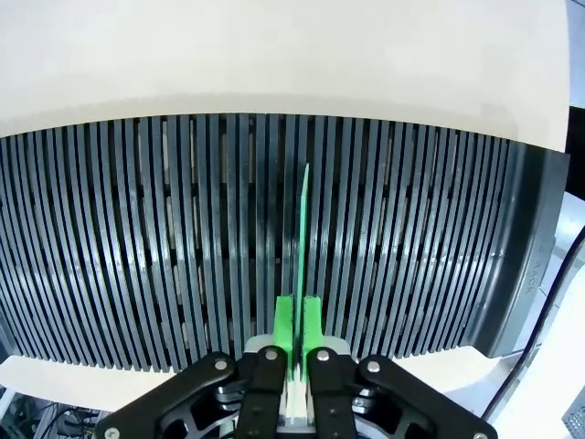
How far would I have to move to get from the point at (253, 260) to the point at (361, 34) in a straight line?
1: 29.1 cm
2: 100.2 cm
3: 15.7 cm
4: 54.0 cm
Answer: 3
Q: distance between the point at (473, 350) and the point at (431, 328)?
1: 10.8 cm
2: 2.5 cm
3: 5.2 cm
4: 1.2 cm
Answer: 1
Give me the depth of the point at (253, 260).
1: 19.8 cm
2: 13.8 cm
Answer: 1
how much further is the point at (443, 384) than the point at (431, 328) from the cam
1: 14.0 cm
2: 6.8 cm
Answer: 2
